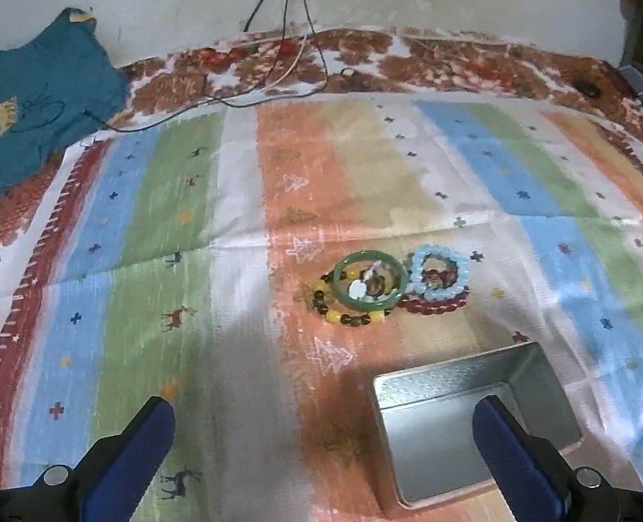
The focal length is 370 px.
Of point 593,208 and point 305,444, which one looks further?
point 593,208

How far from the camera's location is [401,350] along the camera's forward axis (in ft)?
1.047

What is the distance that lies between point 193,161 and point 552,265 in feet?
1.732

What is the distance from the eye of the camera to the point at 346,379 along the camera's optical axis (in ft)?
0.973

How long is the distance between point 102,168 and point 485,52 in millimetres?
1003

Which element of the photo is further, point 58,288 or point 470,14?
point 470,14

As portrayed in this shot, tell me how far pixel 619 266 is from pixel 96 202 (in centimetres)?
77.1

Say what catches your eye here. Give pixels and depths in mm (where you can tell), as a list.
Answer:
- striped cloth [174, 240]: 415 mm
- empty grey metal tin [472, 424]
- green bangle [368, 280]
- light blue bead bracelet [438, 273]
- teal garment [42, 102]: 618 mm
- yellow-and-brown bead bracelet [347, 316]

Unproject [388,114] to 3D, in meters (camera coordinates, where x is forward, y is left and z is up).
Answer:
(0.637, -0.122, 0.274)

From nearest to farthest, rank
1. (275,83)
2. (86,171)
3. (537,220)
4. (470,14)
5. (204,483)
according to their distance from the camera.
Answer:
(204,483)
(537,220)
(86,171)
(275,83)
(470,14)

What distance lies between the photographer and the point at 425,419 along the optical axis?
0.872 ft

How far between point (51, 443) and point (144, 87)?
0.814 meters

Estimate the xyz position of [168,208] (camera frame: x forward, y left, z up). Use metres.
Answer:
(0.458, 0.204, 0.073)

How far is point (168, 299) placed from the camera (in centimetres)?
35.3

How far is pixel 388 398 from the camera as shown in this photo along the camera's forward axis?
0.257m

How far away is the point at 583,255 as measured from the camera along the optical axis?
0.398 meters

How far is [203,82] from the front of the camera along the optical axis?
760mm

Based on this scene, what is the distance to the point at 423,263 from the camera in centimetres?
38.4
